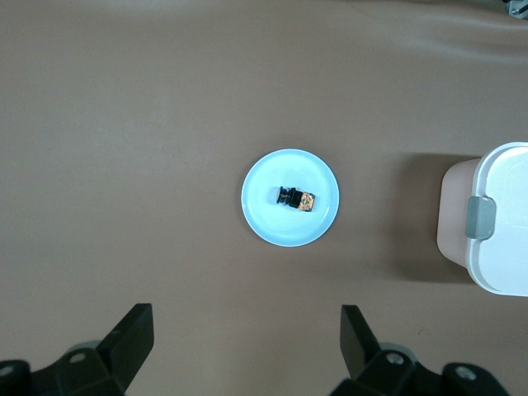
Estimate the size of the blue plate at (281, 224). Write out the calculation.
True size ~ 18.5 cm
Edge pixels: (289, 149), (289, 246)
Apparent size = 246 - 149 = 97 px
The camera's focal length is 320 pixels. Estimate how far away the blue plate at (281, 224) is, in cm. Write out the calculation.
Distance = focal length * true size / apparent size = 320 * 18.5 / 97 = 61.0 cm
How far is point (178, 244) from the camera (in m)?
0.623
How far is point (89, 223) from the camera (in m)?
0.614
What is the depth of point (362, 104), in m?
0.619
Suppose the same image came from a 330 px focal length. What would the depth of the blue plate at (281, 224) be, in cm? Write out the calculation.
Distance = focal length * true size / apparent size = 330 * 18.5 / 97 = 62.9 cm
